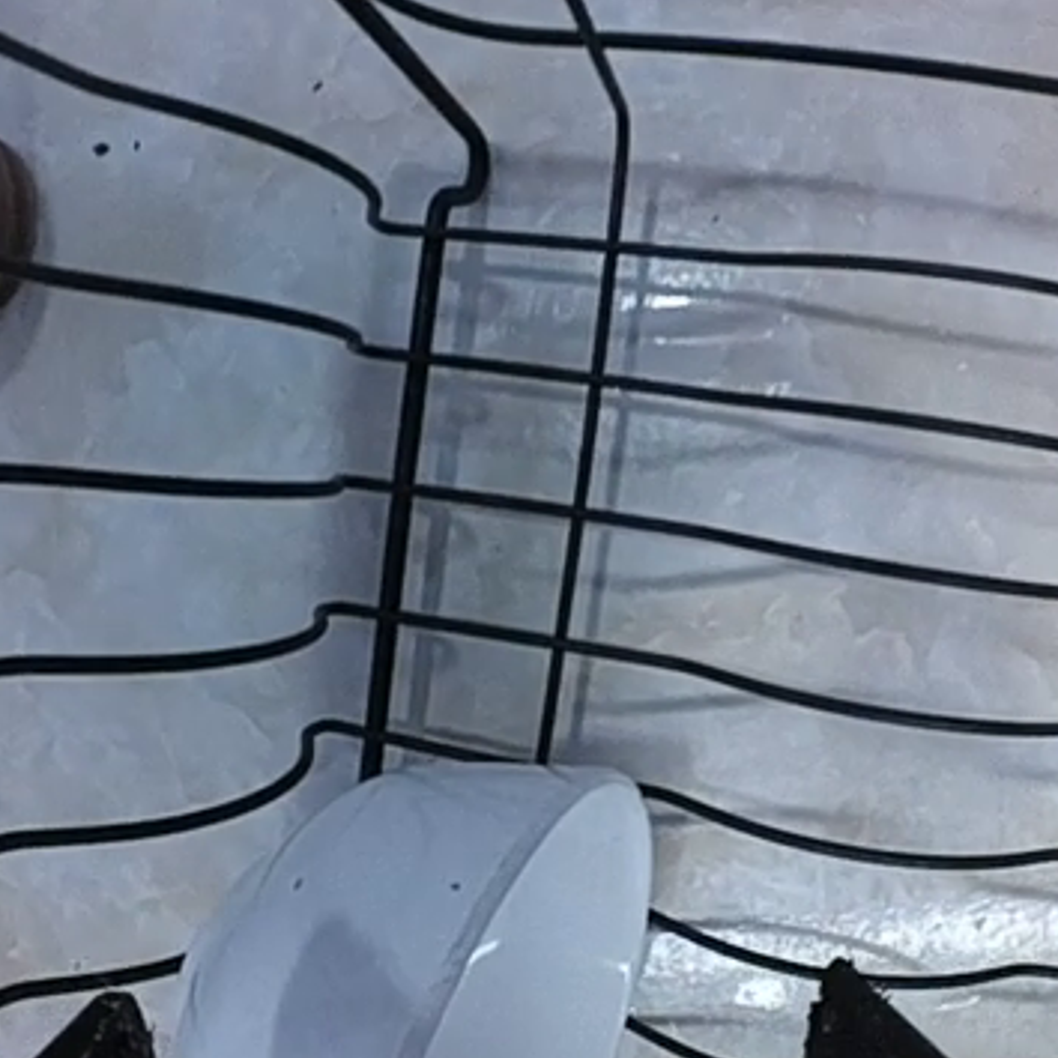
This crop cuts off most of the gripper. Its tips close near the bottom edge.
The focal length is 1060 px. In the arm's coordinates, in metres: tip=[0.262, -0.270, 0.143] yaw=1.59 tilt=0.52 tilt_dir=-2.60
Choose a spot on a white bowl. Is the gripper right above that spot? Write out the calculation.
White bowl: at (407, 996)
Going straight down, the gripper lands at: (645, 740)
Gap right in the picture ≈ -0.016 m
Gap up in the picture ≈ -0.009 m
Picture right, in the arm's axes = (cos(yaw), sin(yaw)) = (cos(1.59), sin(1.59)) = (-0.019, 1.000)
Picture up, in the arm's axes = (-sin(yaw), cos(yaw)) = (-1.000, -0.019)
Move = gap right × picture right + gap up × picture up = -0.016 × (-0.019, 1.000) + (-0.009) × (-1.000, -0.019) = (0.009, -0.016) m
New position = tip + move = (0.262, -0.270) + (0.009, -0.016) = (0.271, -0.286) m
Distance to move = √(0.009² + (-0.016)²) = 0.018 m
Lined up (within 0.02 m)? 0.018 < 0.02, so yes
